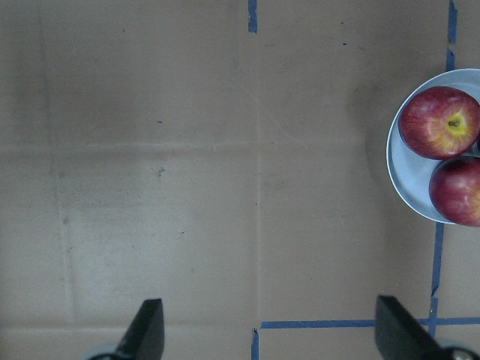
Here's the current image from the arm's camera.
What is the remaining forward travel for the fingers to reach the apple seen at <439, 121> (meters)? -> 0.208 m along the approach axis.
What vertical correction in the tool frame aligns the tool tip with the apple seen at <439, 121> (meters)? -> Nudge it 0.098 m up.
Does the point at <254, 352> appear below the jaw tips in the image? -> Yes.
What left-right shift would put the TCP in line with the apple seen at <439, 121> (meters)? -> Approximately 0.188 m to the right.
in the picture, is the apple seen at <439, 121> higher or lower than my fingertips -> In the picture, the apple seen at <439, 121> appears higher than the fingertips.
